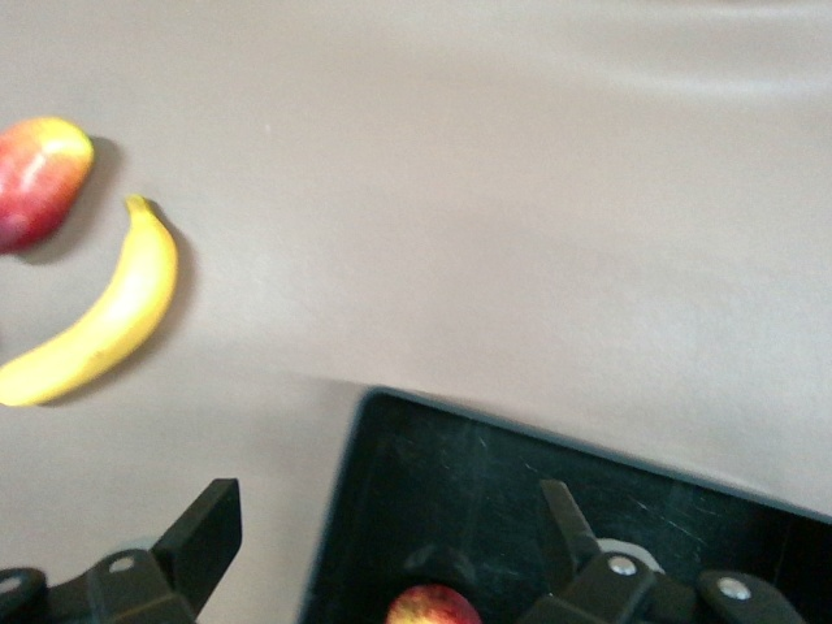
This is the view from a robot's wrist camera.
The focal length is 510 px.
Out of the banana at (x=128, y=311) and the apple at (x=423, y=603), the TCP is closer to the apple.
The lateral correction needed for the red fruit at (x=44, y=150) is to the left.
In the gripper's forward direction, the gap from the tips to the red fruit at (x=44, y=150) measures 217mm.
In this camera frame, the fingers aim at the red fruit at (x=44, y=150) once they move up.
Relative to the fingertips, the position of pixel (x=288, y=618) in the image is lower.
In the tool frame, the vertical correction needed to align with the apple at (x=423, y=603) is 140mm down.
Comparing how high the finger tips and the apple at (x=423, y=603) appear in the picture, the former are higher.
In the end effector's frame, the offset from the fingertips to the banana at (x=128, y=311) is 203mm left, 49mm up and 205mm forward.
